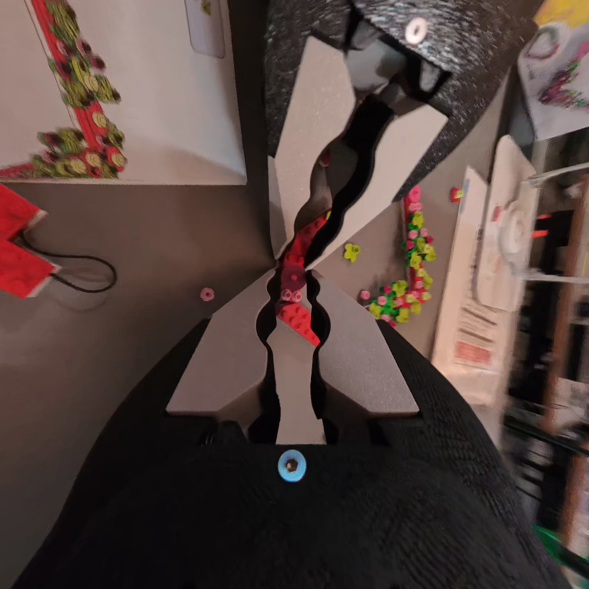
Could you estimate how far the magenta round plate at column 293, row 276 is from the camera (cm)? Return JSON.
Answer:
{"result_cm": 14.7}
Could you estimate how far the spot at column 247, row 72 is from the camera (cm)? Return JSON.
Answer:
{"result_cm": 14.1}
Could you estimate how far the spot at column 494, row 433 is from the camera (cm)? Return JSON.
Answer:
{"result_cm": 41.0}
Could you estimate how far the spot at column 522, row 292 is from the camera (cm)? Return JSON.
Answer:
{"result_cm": 40.8}
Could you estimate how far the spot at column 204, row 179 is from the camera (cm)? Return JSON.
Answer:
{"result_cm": 13.6}
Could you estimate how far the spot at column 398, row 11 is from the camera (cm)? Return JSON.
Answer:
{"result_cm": 7.8}
